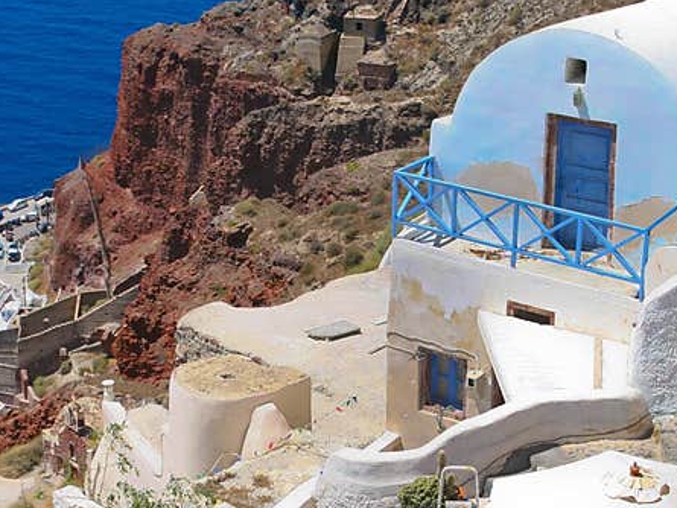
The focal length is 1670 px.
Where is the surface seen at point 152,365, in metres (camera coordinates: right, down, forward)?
(-4.93, 2.97, 44.38)

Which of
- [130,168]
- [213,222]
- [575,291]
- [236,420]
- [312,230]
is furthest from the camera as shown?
[130,168]

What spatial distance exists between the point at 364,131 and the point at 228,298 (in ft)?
42.8

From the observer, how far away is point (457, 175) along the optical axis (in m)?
18.7

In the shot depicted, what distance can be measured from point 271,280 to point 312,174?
12.7 m

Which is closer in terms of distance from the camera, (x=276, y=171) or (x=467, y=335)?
(x=467, y=335)

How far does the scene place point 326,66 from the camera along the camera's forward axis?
64.1 meters

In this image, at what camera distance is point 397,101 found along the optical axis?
5827 centimetres

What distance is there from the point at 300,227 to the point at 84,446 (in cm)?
1993

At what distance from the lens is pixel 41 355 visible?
5158 centimetres

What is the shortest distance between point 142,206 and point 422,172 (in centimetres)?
5245

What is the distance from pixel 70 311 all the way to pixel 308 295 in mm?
22398

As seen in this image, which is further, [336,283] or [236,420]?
[336,283]

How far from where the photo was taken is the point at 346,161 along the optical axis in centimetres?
5775

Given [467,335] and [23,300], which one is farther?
[23,300]

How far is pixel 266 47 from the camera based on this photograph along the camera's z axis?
218 ft

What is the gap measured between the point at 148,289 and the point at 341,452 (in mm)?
35832

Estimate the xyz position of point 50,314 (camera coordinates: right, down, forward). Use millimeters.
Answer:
(-9130, 1909, 53107)

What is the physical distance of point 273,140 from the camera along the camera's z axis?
59.7 meters

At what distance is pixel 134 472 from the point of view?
2375 centimetres

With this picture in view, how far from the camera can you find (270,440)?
69.5 ft

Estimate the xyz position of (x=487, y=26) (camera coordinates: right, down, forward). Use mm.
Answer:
(5423, -8263, 61200)

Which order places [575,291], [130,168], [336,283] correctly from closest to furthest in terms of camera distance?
[575,291]
[336,283]
[130,168]
